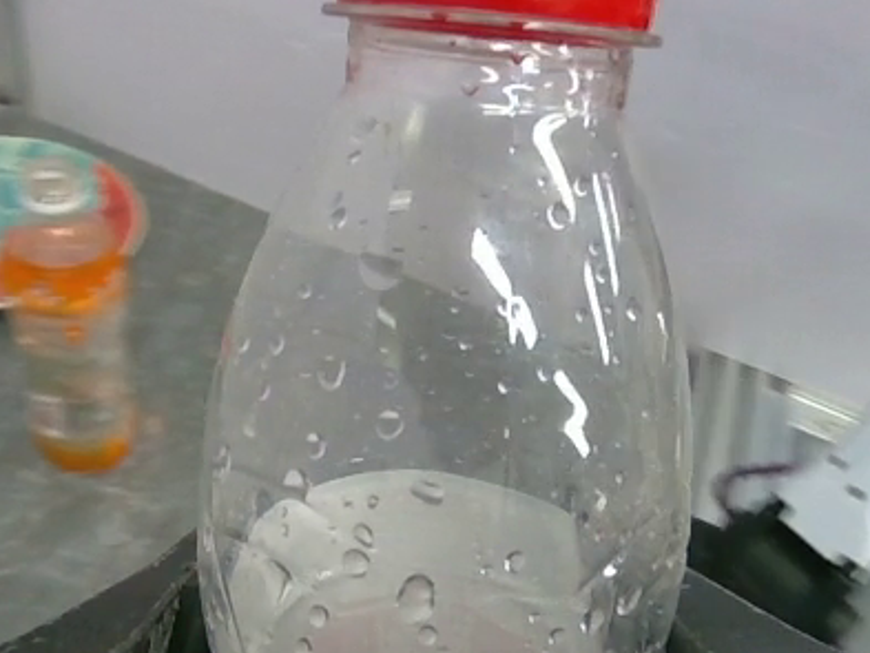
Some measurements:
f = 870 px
Quick one: depth of the orange bottle in cm? A rough figure will do. Answer in JSON. Answer: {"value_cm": 45}
Can I get the width of the orange bottle in cm? A rough figure will do. Answer in JSON. Answer: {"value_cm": 6}
